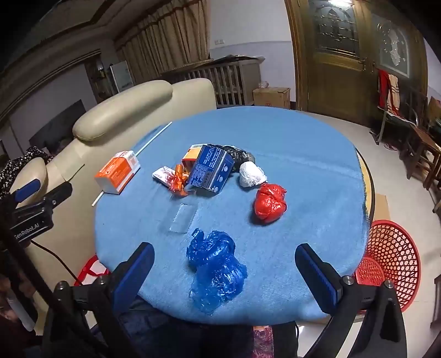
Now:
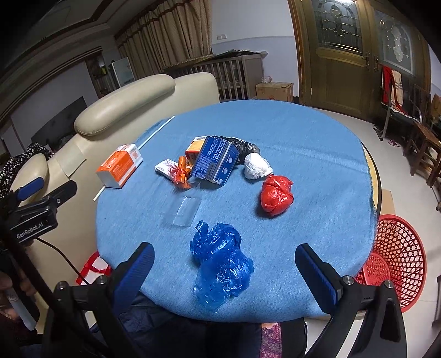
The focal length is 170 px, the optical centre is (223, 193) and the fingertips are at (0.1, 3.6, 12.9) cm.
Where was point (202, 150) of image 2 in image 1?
[198, 159]
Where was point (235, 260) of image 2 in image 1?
[229, 266]
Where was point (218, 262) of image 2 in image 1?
[213, 268]
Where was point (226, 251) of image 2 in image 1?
[221, 257]
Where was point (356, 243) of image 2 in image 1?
[348, 249]
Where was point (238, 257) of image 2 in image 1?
[232, 263]
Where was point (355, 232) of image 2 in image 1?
[347, 237]
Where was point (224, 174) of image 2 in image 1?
[220, 182]
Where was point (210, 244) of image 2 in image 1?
[206, 251]
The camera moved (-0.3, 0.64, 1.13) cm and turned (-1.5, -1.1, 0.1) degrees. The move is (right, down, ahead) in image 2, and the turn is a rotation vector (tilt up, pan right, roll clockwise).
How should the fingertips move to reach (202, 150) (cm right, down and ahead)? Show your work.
Same point in image 1: (198, 159)
Lens distortion: small
With the camera's turn undone = (198, 159) rotated by (1.5, 1.1, -0.1) degrees = (201, 154)
Parallax in y = 154 − 150 = 4 px, too small to triangulate
Estimated depth ≈ 34.3 cm
Right of the camera ≈ -4.3 cm
Down from the camera ≈ -8.9 cm
From the fingertips = (right, down, depth) − fingertips = (-4.3, -8.9, 34.3) − (0.1, 3.6, 12.9) = (-4.4, -12.5, 21.4) cm
Would the fingertips close on that exact spot? no
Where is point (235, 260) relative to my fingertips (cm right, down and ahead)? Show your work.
Same point in image 1: (229, 266)
Lens distortion: small
With the camera's turn undone = (229, 266) rotated by (1.5, 1.1, -0.1) degrees = (232, 261)
Parallax in x = 232 − 235 = -3 px, too small to triangulate
Estimated depth ≈ 18.9 cm
Right of the camera ≈ 1.4 cm
Down from the camera ≈ 8.0 cm
From the fingertips = (right, down, depth) − fingertips = (1.4, 8.0, 18.9) − (0.1, 3.6, 12.9) = (1.3, 4.4, 6.0) cm
Would the fingertips close on that exact spot? no
